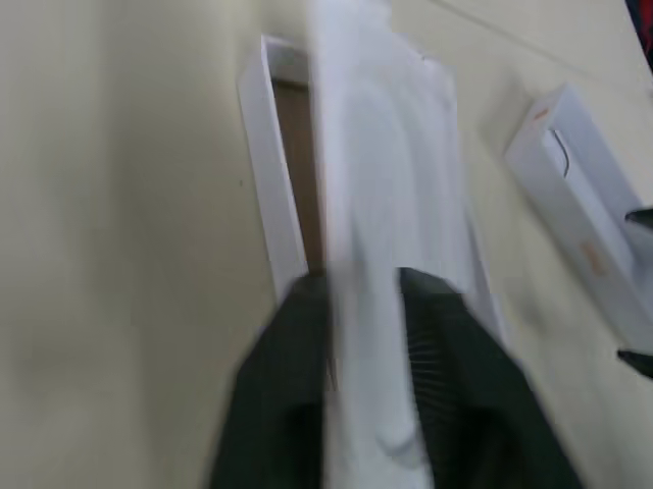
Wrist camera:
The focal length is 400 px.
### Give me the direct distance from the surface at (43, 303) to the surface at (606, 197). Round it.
approx. 38 centimetres

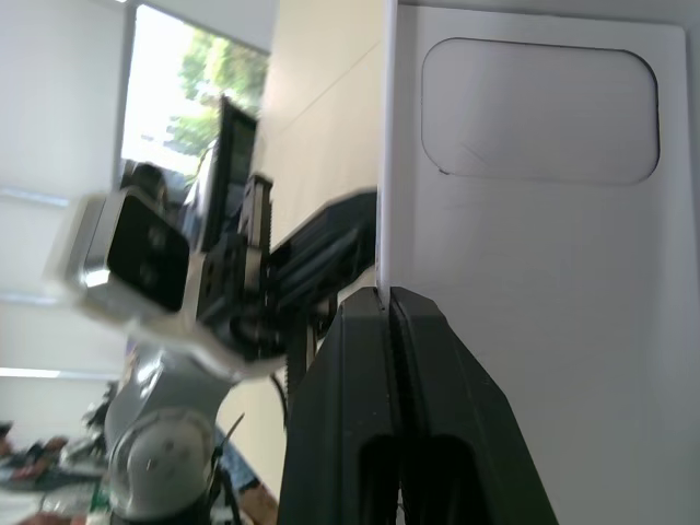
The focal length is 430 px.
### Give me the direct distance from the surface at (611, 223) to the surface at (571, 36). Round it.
approx. 5 centimetres

